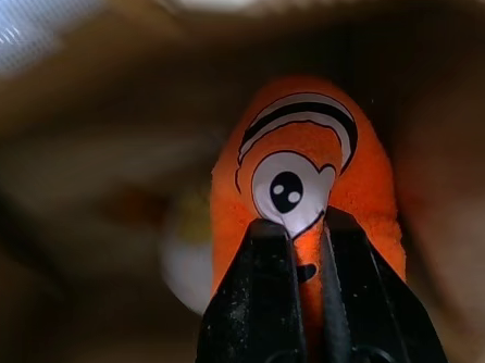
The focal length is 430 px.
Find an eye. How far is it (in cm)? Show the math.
Position in the image: (289, 188)
Edges: (252, 179), (326, 207)
Apparent size = sqrt((326 - 252)**2 + (207 - 179)**2) = 79 px
Physical size ~ 1.9 cm
Depth = focal length * physical size / apparent size = 430 * 1.9 / 79 = 10.3 cm
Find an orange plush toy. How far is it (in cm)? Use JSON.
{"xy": [303, 152], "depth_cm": 10.1}
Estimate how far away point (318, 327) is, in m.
0.075
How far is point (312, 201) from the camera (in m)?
0.096
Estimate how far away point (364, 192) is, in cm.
10.2
